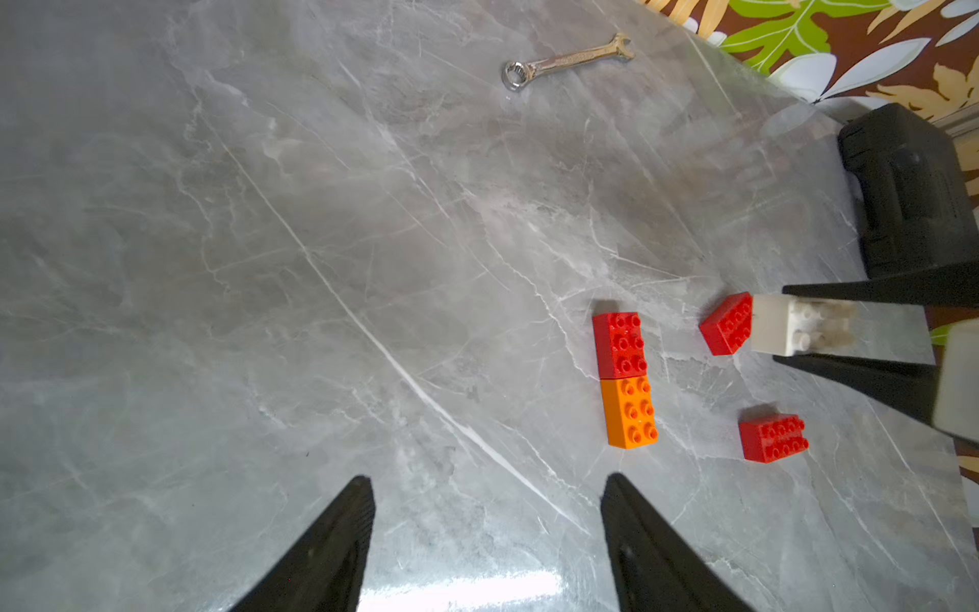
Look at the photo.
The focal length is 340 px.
Input: What's the depth to the block at (630, 411)? Reply in plain English.
Output: I'd say 25.7 cm.
Input: Is the block at (630, 411) positioned to the left or right of the gripper in this frame? Reply in plain English.
Output: It's right for the block at (630, 411).
